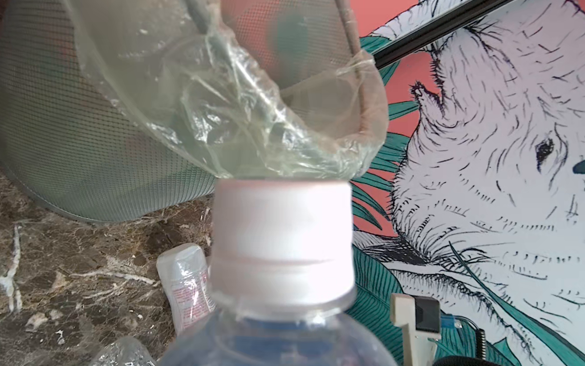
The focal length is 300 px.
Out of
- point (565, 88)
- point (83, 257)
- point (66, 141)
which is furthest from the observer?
point (565, 88)

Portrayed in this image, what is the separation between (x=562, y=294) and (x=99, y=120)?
2.580 ft

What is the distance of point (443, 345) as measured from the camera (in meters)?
0.691

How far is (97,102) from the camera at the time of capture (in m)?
0.169

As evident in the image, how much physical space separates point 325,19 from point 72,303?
0.375 metres

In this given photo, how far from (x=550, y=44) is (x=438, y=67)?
0.634 feet

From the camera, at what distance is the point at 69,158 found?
21.7cm

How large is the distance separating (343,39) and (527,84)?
53.5 centimetres

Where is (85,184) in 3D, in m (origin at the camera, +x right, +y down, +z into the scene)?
(-0.171, 0.001, 0.234)

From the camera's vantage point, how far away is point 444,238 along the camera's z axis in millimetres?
705

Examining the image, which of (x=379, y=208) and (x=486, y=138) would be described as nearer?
(x=486, y=138)

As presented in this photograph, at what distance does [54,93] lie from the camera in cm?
18.1

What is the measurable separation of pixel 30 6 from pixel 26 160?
12.6 centimetres

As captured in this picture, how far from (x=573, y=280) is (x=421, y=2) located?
0.583 m

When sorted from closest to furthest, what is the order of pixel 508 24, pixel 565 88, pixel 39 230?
pixel 39 230 < pixel 565 88 < pixel 508 24

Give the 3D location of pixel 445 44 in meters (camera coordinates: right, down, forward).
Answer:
(0.350, -0.298, 0.736)

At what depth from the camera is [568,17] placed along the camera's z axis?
62.7 centimetres

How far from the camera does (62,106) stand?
0.602 feet

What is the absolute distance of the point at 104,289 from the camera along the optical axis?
1.007ft

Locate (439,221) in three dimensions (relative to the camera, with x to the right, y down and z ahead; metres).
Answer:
(0.332, 0.084, 0.713)

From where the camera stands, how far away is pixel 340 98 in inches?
11.61

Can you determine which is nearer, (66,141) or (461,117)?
(66,141)

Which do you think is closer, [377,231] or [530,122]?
[530,122]
